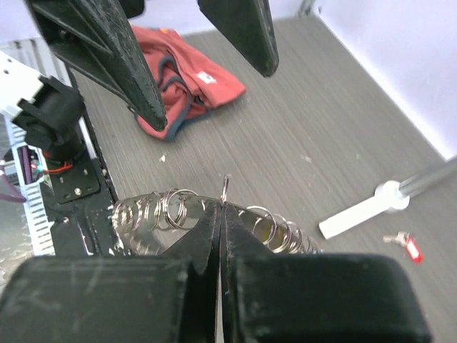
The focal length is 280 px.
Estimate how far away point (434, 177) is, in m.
0.459
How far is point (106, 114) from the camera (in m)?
0.555
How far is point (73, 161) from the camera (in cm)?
48.5
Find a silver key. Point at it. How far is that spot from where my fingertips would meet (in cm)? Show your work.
Where the fingertips would meet: at (220, 208), depth ≈ 14.9 cm
Silver key: at (402, 236), depth ≈ 53.4 cm
Forward = object depth − fingertip depth = 53.4 − 14.9 = 38.5 cm
Right of the fingertips ≈ 34.4 cm
Down from the fingertips ≈ 10.0 cm
Distance = √(forward² + right² + down²) = √(38.5² + 34.4² + 10.0²) = 52.6 cm
